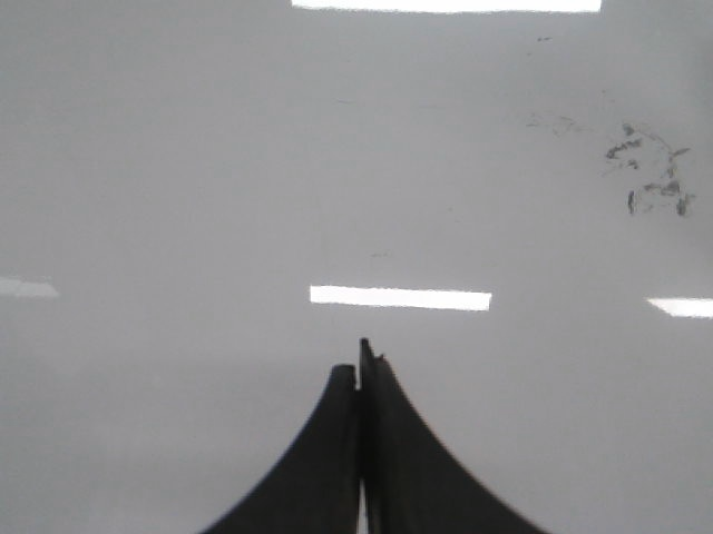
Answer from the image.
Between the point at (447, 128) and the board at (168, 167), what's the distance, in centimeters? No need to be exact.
17
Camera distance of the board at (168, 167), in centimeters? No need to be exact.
34
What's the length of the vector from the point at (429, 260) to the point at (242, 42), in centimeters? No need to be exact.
18
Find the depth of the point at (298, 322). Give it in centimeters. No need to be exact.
32
